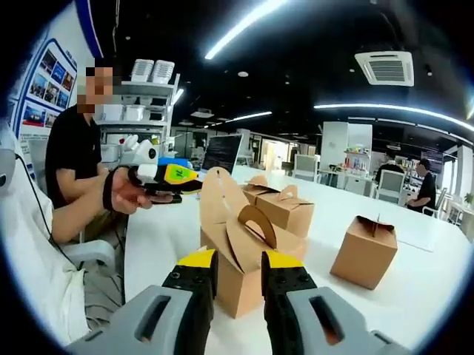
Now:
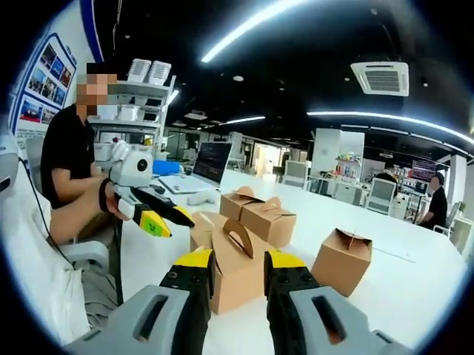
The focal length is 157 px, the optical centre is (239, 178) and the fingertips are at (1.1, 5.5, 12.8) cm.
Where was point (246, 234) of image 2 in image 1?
[268, 223]
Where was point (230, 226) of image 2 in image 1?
[247, 215]
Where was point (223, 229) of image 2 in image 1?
[238, 220]
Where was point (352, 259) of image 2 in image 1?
[379, 247]
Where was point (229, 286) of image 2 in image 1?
[250, 284]
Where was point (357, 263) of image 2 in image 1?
[384, 251]
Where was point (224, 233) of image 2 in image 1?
[240, 223]
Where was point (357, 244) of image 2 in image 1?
[381, 231]
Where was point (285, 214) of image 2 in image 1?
[303, 203]
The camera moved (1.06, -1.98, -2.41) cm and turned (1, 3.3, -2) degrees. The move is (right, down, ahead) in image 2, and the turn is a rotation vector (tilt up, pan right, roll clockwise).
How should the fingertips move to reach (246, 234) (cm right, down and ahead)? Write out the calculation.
Match in image 1: (268, 223)
Lens distortion: too large to triangulate
Depth ≈ 17.9 cm
Right of the camera ≈ 0.8 cm
Down from the camera ≈ 6.8 cm
Offset = (right, down, depth) - fingertips = (0.8, 6.8, 17.9) - (1.1, 5.5, 12.8) = (-0.3, 1.3, 5.1) cm
Between the fingers? no
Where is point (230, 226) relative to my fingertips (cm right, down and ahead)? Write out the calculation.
Match in image 1: (247, 215)
Lens distortion: small
Without the rotation = (247, 215) rotated by (-1, -3.3, 2) degrees = (237, 218)
Parallax in y = 218 - 226 = -8 px, too small to triangulate
Depth ≈ 20.1 cm
Right of the camera ≈ -1.2 cm
Down from the camera ≈ 6.4 cm
Offset = (right, down, depth) - fingertips = (-1.2, 6.4, 20.1) - (1.1, 5.5, 12.8) = (-2.3, 0.9, 7.3) cm
Between the fingers? no
